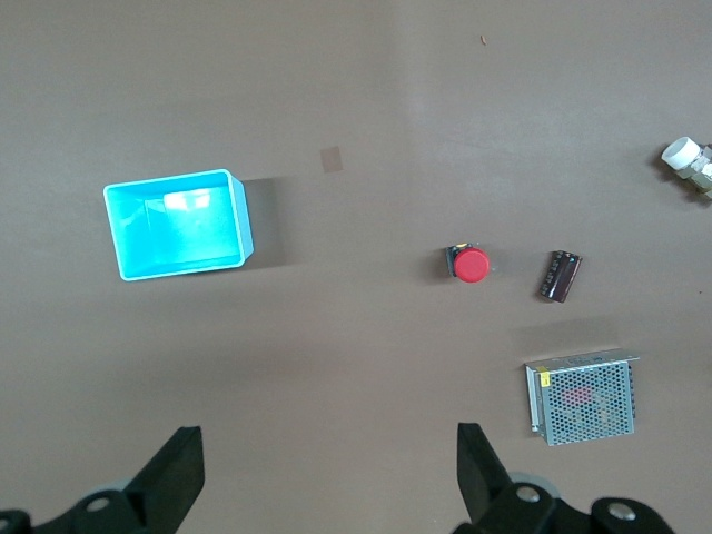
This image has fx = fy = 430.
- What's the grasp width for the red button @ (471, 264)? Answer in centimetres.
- approximately 3.8 cm
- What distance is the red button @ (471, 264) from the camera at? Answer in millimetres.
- approximately 471 mm
